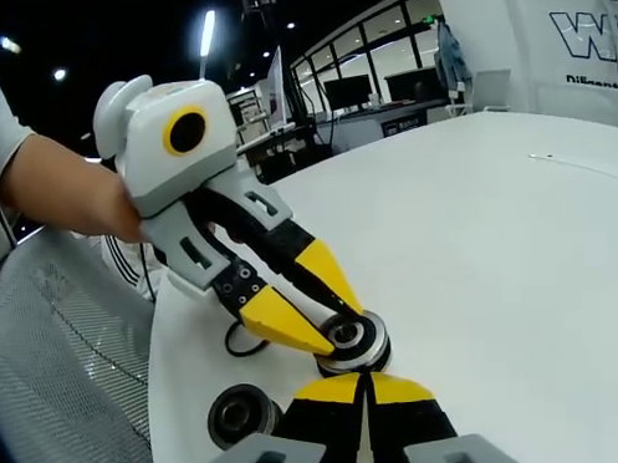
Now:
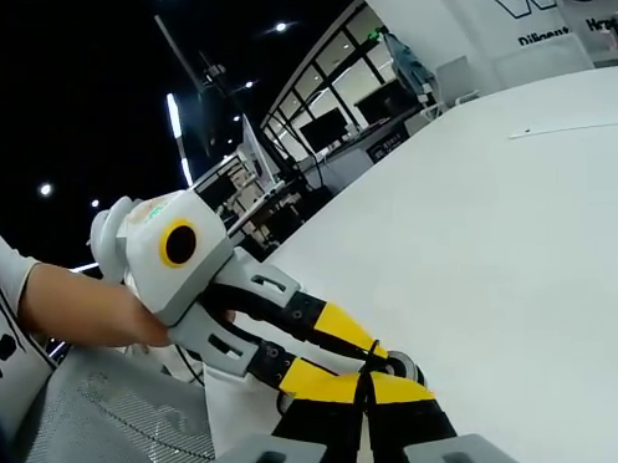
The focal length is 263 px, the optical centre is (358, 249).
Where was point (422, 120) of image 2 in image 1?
[444, 113]
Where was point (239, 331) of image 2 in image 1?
[215, 242]
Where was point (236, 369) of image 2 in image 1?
[200, 279]
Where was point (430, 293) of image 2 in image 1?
[420, 268]
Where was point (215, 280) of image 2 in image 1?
[207, 185]
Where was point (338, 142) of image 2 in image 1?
[356, 107]
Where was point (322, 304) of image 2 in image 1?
[310, 239]
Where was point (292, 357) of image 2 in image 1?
[263, 284]
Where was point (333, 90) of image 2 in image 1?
[369, 57]
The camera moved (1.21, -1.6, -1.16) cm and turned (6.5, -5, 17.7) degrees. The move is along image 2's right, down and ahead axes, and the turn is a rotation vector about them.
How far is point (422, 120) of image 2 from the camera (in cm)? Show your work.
Same point in image 1: (444, 113)
Lens distortion: too large to triangulate
Depth ≈ 207.7 cm
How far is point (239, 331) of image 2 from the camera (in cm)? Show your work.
Same point in image 1: (215, 242)
Lens distortion: too large to triangulate
Depth ≈ 14.6 cm
